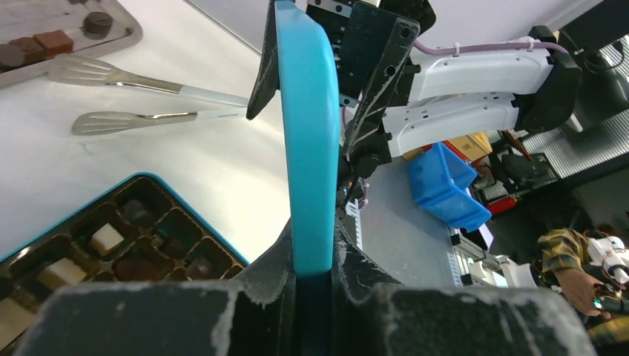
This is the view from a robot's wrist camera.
Please identify which of the surface at (206, 267) and the surface at (181, 50) is nearest the camera.
Answer:
The surface at (206, 267)
State how much farther from the camera the surface at (430, 150) is than the surface at (306, 145).
Answer:
Approximately 761 mm
Say how far the surface at (430, 150) is from the surface at (204, 115).
Answer:
Approximately 583 mm
At what distance from the camera does the surface at (537, 224) appear?
Answer:
Approximately 3529 mm
The surface at (466, 209) from the surface at (206, 267), distance?
Answer:
Approximately 683 mm
